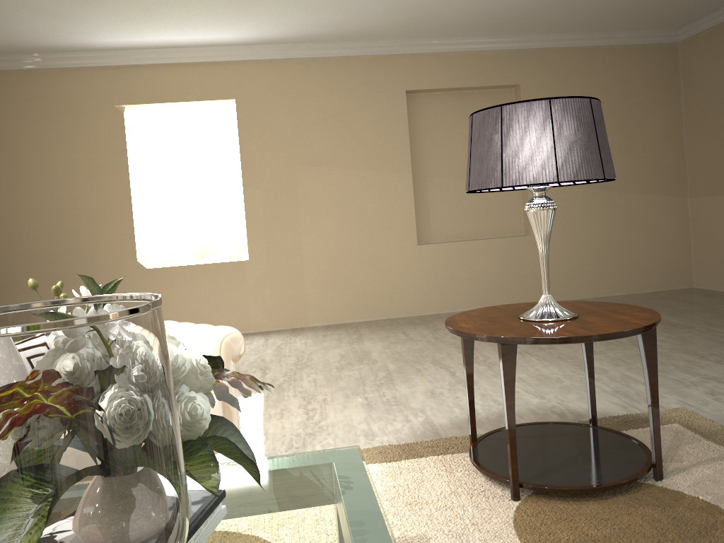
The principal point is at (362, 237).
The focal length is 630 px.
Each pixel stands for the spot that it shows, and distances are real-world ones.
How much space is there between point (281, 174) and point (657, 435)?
3.87 meters

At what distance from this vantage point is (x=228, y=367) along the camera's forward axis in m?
2.07

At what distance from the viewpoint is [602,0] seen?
4.70 m

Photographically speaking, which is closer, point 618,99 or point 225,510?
point 225,510

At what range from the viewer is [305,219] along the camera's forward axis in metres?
5.28

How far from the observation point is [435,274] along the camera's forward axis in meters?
5.44

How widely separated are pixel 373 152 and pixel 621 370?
2843 millimetres

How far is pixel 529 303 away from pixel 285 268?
3.17 meters

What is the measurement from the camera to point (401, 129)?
5.37 m

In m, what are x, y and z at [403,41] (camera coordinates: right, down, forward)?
(0.35, -1.67, 5.33)

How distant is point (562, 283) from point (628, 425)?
10.9 feet

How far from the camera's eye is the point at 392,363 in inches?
147

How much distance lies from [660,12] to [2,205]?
5.52 m

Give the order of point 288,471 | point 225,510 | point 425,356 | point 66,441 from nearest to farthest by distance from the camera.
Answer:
1. point 66,441
2. point 225,510
3. point 425,356
4. point 288,471

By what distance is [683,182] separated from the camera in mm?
5744

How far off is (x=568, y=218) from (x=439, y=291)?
1348 mm

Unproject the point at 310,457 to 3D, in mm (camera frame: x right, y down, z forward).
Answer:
(-527, 2228, 6346)

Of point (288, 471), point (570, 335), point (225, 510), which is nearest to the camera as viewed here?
point (225, 510)

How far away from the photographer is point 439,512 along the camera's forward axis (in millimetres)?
1814

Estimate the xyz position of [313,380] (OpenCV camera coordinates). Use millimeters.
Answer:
(-269, 794, 3482)

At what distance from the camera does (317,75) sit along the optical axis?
5.27 metres

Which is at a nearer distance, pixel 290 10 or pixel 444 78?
pixel 290 10

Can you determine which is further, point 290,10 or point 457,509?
point 290,10
